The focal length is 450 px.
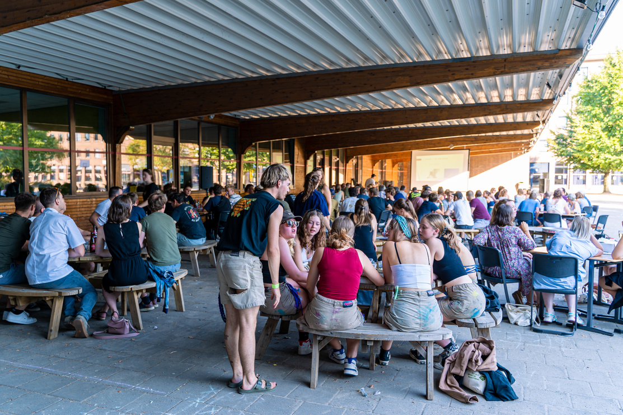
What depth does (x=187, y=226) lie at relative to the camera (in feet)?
21.1

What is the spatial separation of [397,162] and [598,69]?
2095 centimetres

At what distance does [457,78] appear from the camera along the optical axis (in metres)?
7.61

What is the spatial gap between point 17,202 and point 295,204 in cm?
310

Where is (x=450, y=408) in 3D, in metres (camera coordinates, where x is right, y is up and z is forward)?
(0.88, -1.27, 2.88)

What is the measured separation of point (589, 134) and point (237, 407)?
33.5 metres

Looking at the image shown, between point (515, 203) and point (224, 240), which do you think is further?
point (515, 203)

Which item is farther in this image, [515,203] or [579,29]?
[515,203]

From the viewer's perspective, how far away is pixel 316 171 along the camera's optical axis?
5.62m

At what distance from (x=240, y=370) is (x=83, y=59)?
627 cm

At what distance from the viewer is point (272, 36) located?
6.41 metres

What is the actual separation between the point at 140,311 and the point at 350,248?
2.51 meters

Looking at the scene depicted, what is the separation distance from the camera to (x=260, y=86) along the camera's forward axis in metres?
8.62

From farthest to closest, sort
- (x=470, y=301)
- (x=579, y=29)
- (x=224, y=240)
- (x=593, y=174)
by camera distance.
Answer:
(x=593, y=174)
(x=579, y=29)
(x=470, y=301)
(x=224, y=240)

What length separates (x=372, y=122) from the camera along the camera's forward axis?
13.1 metres

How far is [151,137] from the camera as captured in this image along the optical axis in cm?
1088

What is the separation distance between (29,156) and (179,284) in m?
5.28

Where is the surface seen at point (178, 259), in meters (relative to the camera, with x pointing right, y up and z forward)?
(-1.43, -0.56, 4.90)

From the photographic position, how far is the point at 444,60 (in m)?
7.54

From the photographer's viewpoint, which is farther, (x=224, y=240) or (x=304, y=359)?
(x=304, y=359)

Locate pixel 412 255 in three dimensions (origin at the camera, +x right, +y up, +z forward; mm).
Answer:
(731, -351, 3295)

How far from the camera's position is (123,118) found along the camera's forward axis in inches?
376

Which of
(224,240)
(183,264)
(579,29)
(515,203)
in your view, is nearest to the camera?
(224,240)
